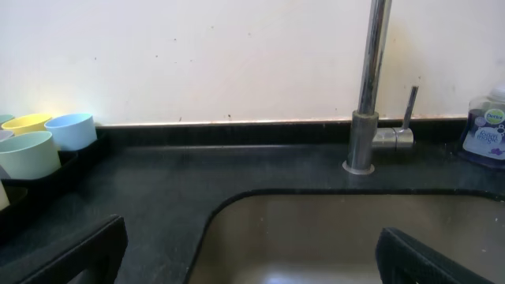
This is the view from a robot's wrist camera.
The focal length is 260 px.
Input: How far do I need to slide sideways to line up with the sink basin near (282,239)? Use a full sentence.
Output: Compared with the fingertips, the sink basin near (282,239) sits off to the side by 4.5 cm to the right.
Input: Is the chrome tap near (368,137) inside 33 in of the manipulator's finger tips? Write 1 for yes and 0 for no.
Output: 1
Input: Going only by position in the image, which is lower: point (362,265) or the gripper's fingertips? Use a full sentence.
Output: Point (362,265) is lower in the image.
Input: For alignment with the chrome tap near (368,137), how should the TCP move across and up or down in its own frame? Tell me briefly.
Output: Go 17.3 cm to the right and 10.0 cm down.
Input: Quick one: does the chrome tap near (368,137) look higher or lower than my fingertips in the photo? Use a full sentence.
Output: In the photo, the chrome tap near (368,137) appears higher than the fingertips.
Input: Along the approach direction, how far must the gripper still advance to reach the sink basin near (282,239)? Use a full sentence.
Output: Only counting the approach direction, the sink basin near (282,239) is forward of the fingertip plane by 21.4 cm.
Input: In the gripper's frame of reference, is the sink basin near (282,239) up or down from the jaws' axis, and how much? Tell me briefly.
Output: Move 24.4 cm down.
